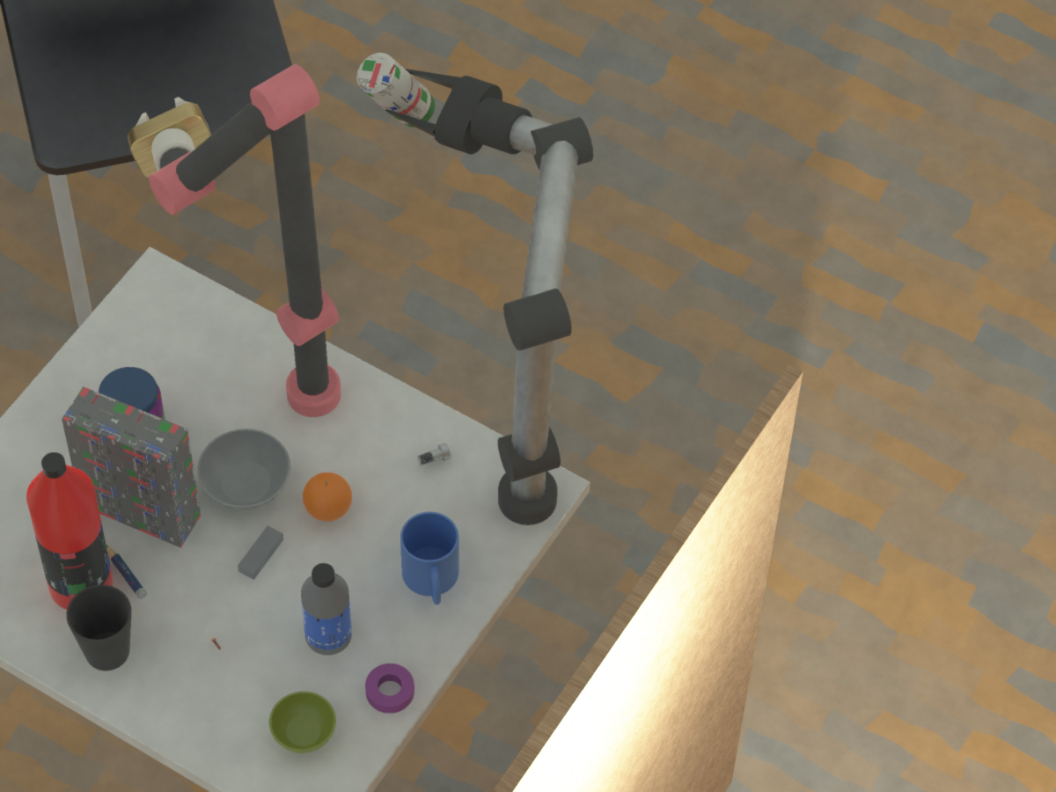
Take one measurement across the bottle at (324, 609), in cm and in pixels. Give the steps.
True size: about 6.1 cm
Endpoints: (303, 611), (349, 607)
Size in pixels = sqrt((349 - 303)^2 + (611 - 607)^2) = 46 px
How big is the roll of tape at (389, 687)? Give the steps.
True size: about 6.9 cm
Endpoints: (389, 663), (389, 713)
Size in pixels = 713 - 663 = 50 px
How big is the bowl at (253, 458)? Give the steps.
True size: about 12.1 cm
Endpoints: (213, 499), (275, 437)
Size in pixels = sqrt((275 - 213)^2 + (499 - 437)^2) = 88 px
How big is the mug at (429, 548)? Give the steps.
True size: about 11.6 cm
Endpoints: (429, 511), (429, 596)
Size in pixels = 596 - 511 = 85 px
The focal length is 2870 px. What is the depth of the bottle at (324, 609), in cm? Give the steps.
Depth = focal length * true size / size in pixels = 2870 * 6.1 / 46 = 380.6 cm
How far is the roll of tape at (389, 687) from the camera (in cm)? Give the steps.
Depth = focal length * true size / size in pixels = 2870 * 6.9 / 50 = 396.1 cm
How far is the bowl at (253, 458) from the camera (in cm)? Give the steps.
Depth = focal length * true size / size in pixels = 2870 * 12.1 / 88 = 394.6 cm
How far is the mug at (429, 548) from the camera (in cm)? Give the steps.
Depth = focal length * true size / size in pixels = 2870 * 11.6 / 85 = 391.7 cm
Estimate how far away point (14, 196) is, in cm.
510.0
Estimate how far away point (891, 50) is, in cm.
532.2
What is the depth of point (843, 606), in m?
4.667
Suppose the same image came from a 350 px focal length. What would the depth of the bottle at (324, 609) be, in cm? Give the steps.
Depth = focal length * true size / size in pixels = 350 * 6.1 / 46 = 46.4 cm
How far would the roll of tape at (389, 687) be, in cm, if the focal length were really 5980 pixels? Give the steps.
Depth = focal length * true size / size in pixels = 5980 * 6.9 / 50 = 825.2 cm
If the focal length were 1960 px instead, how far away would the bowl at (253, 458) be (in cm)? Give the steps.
Depth = focal length * true size / size in pixels = 1960 * 12.1 / 88 = 269.5 cm
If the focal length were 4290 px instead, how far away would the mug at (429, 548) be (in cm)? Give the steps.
Depth = focal length * true size / size in pixels = 4290 * 11.6 / 85 = 585.5 cm
